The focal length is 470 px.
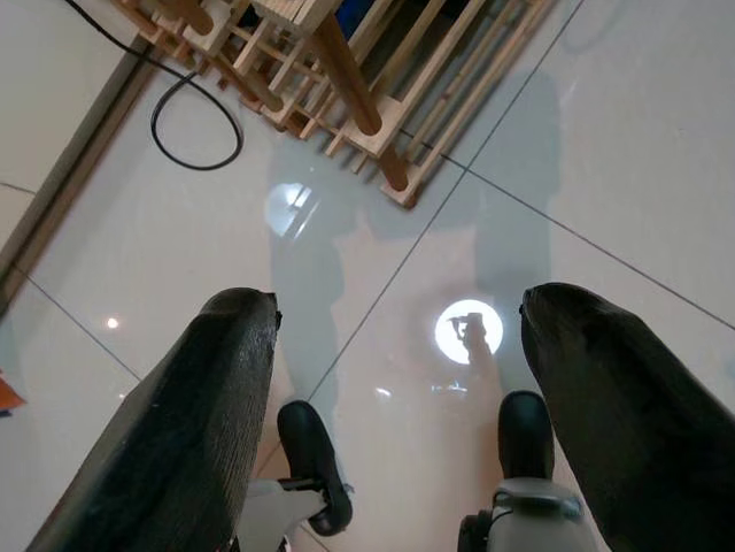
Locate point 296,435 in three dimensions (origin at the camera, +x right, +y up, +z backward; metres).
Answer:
(-0.105, -0.249, -0.690)

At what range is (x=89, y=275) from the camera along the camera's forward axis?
2.714 feet

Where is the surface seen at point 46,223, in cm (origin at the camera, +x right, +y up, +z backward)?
(-58.2, 8.4, -83.2)

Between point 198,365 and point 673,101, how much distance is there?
76.1cm

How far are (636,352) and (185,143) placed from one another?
0.838 m

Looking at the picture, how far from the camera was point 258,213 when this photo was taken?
75.2 centimetres

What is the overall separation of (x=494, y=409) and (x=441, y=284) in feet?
0.635

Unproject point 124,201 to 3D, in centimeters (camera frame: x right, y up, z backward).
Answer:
(-43.2, 12.1, -81.8)

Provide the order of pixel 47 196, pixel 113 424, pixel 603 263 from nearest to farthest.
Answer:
pixel 113 424 → pixel 603 263 → pixel 47 196

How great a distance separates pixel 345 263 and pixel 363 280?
3.9 centimetres

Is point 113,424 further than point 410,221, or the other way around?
point 410,221

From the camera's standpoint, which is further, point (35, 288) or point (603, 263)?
point (35, 288)

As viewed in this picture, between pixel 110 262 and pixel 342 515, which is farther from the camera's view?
pixel 110 262

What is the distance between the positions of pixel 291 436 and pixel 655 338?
0.688 metres

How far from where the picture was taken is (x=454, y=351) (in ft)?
2.195

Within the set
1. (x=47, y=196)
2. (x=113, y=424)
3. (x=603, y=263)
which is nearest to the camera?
(x=113, y=424)

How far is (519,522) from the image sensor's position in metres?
0.306

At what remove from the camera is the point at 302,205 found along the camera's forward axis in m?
0.736

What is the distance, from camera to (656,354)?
0.221ft

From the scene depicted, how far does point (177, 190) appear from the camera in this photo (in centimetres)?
79.1

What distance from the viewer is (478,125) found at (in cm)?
68.6

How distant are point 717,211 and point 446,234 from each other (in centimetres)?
35.6

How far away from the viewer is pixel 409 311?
0.688 metres
